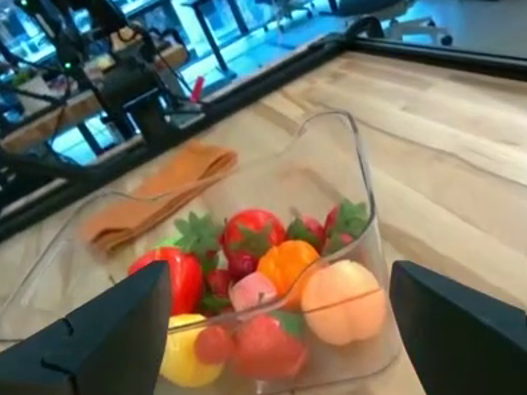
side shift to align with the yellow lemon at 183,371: left: 2.1 inches
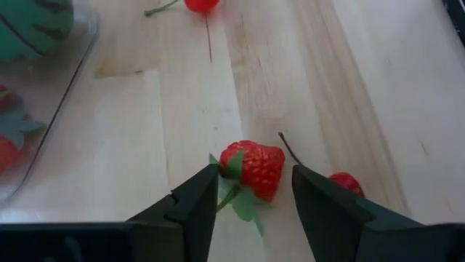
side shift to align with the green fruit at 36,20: left: 4.5 inches
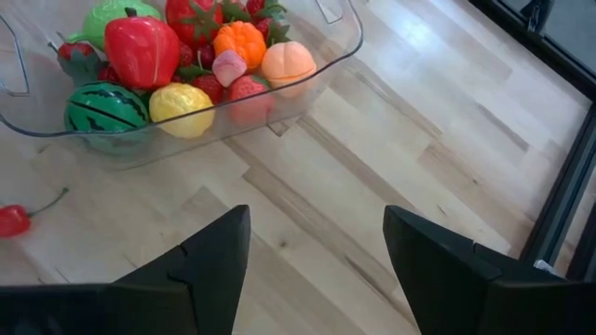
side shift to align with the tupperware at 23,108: left: 10.3 inches
